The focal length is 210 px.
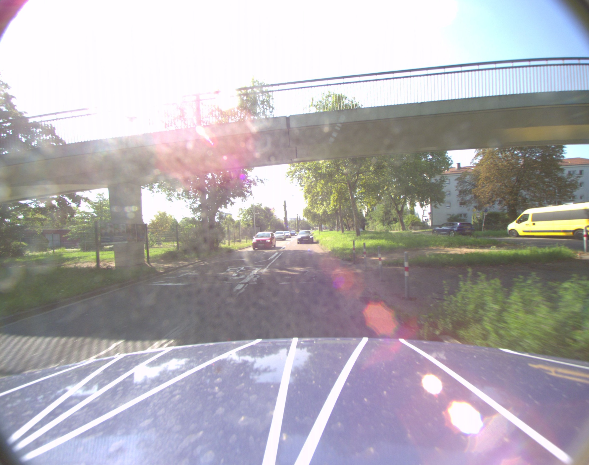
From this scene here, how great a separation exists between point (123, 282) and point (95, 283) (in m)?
0.85

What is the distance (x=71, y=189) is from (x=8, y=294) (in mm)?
6493

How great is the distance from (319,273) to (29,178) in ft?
42.1

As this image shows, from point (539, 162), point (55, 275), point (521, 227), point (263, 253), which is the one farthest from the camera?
point (539, 162)

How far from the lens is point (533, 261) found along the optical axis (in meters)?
7.09

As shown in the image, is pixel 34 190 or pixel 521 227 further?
pixel 521 227

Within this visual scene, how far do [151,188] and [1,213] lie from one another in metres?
10.4

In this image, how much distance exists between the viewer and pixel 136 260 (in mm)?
9850

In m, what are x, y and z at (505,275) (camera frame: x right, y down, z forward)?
(6.54, 1.27, 6.44)

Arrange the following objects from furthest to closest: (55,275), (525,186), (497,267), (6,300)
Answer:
(525,186), (55,275), (497,267), (6,300)

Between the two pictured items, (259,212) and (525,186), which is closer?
(525,186)

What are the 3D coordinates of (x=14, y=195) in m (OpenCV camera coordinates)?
(-13.44, -1.86, 9.87)

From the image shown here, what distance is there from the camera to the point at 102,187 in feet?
30.5

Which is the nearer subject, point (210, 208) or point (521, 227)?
point (210, 208)

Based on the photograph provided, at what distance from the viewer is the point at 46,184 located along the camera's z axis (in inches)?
361

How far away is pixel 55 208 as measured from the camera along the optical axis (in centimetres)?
1546

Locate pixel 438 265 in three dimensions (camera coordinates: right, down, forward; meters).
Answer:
(5.48, 1.19, 7.96)

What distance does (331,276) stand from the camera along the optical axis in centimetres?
846

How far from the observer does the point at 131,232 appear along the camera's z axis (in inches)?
363

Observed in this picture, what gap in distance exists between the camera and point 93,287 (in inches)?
236

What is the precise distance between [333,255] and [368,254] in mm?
2456

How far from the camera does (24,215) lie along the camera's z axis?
14.7m

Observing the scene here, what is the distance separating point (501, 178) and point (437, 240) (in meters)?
22.7
